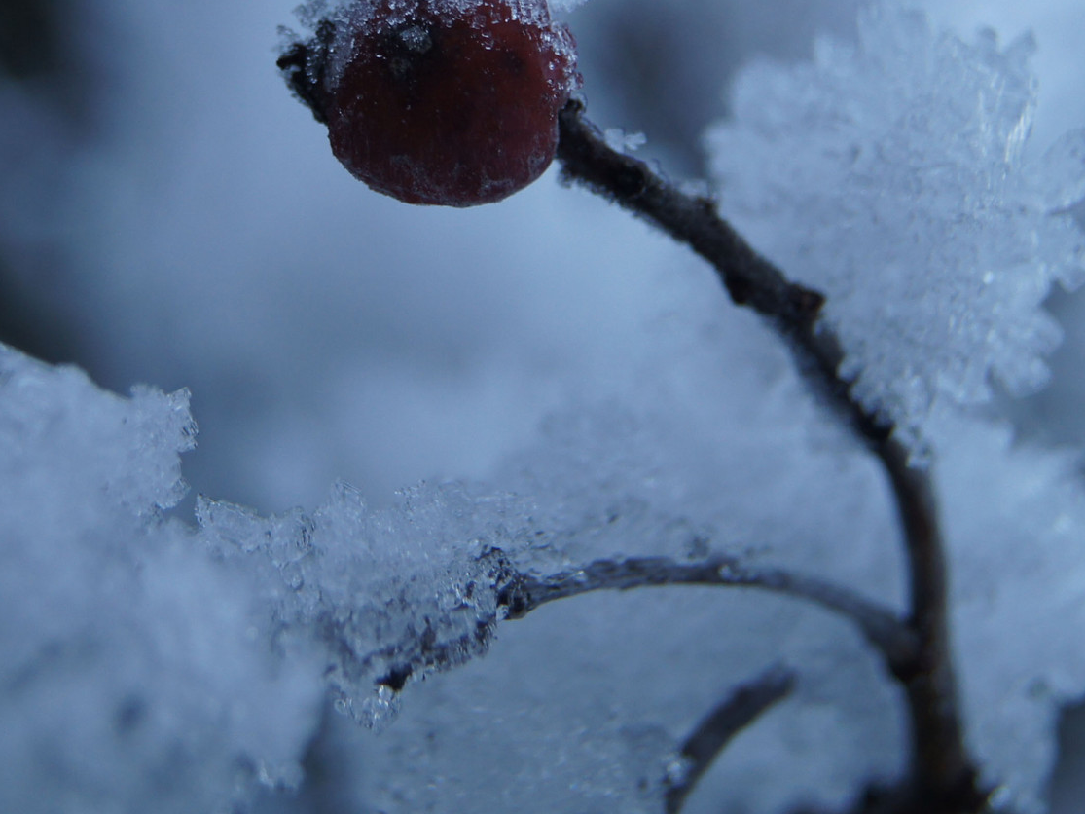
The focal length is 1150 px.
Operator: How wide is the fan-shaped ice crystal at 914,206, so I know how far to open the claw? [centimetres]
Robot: I'd say 1.2 centimeters.
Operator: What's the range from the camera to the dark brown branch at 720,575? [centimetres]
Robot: The camera is 4.2 centimeters from the dark brown branch at 720,575.
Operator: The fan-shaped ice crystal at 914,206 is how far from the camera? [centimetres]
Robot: The fan-shaped ice crystal at 914,206 sits about 4.4 centimeters away.
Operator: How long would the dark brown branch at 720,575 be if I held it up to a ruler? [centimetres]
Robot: Roughly 1.5 centimeters at its longest.
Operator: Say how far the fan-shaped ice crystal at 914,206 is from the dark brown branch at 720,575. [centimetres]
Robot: It's about 1.6 centimeters.
